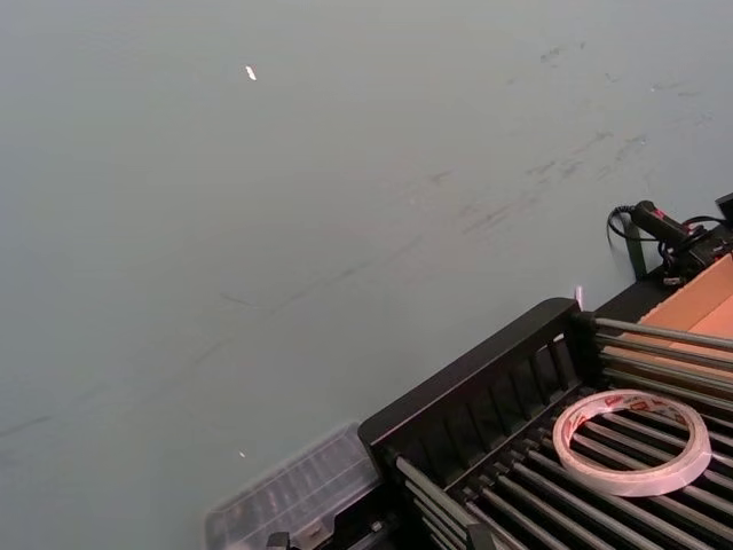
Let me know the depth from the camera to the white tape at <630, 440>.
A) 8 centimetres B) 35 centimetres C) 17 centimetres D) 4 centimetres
B
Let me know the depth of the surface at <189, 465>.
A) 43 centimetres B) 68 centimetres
A
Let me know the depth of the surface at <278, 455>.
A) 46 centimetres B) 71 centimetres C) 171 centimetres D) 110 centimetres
A
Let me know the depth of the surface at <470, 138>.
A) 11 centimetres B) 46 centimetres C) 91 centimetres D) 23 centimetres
B
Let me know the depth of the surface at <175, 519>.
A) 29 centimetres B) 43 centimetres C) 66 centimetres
B
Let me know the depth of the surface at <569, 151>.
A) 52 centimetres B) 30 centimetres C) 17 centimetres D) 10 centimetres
A
